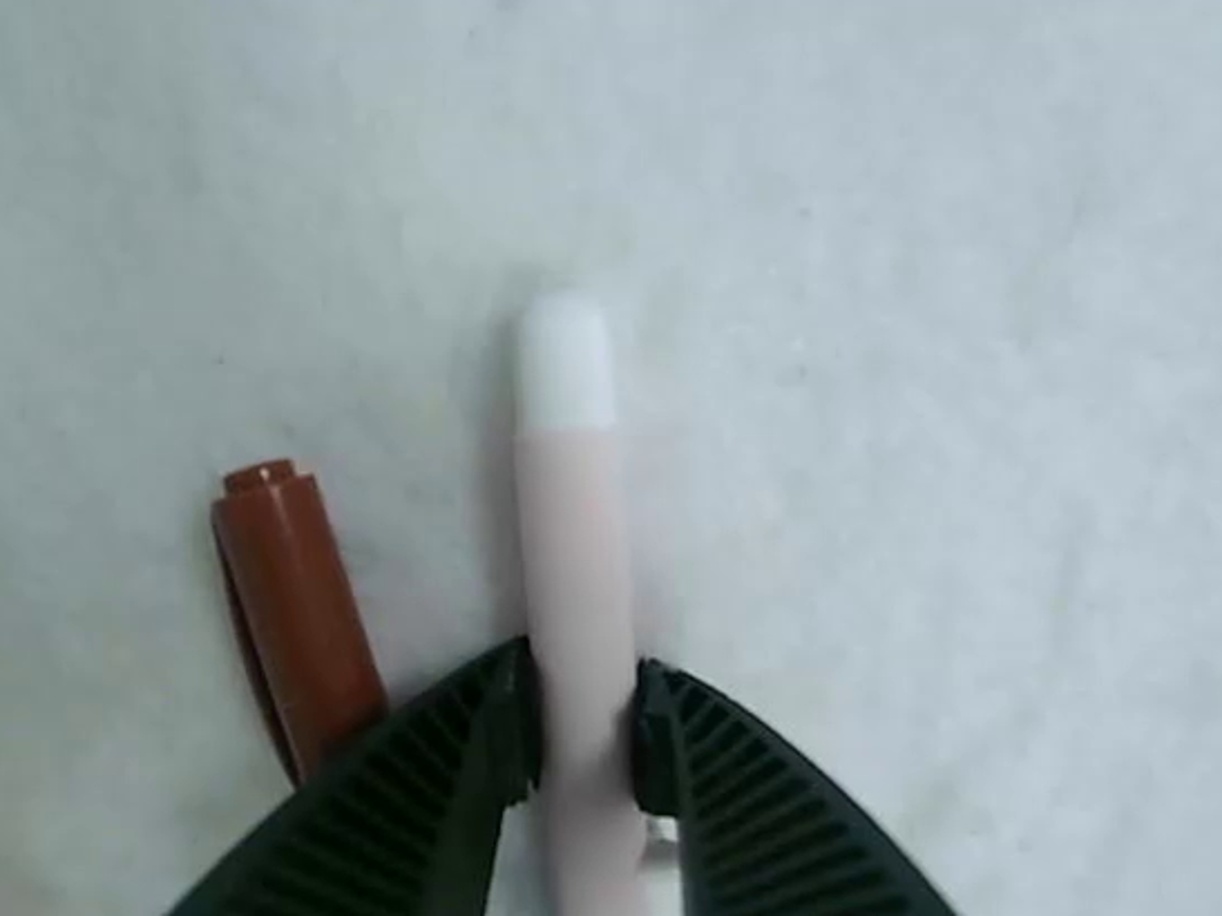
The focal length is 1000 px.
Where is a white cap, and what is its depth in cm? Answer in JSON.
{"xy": [561, 363], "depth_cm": 12.5}
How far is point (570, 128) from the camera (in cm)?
12.7
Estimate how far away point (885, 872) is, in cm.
9.0
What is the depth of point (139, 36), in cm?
12.2
